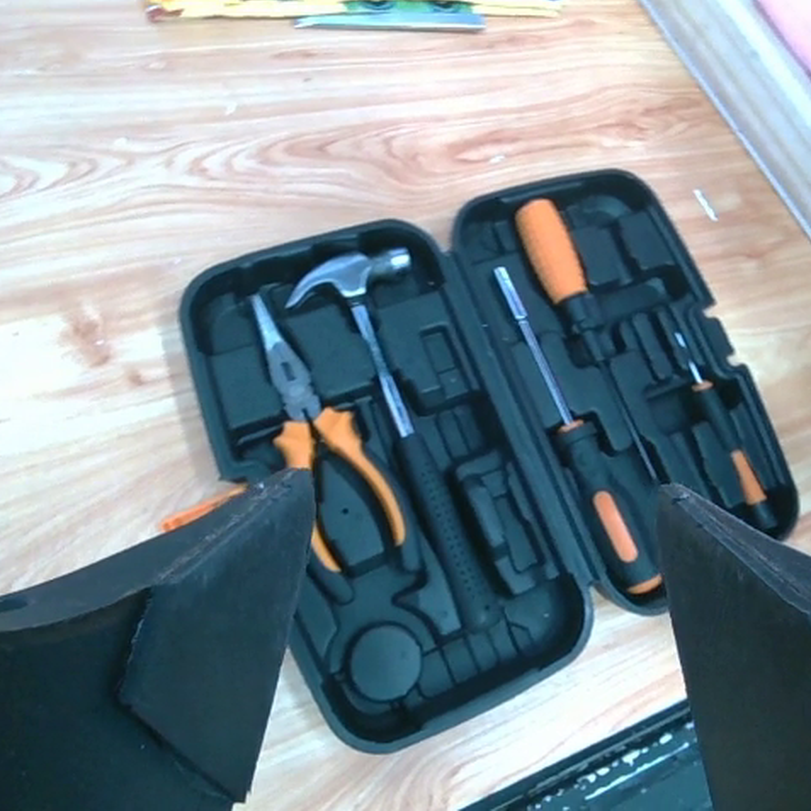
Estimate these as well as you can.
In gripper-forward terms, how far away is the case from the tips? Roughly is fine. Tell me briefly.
The remaining forward travel before the fingers are even with the case is 3cm.

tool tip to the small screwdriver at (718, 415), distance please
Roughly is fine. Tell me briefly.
Right now, the small screwdriver at (718, 415) is 29cm from the gripper tips.

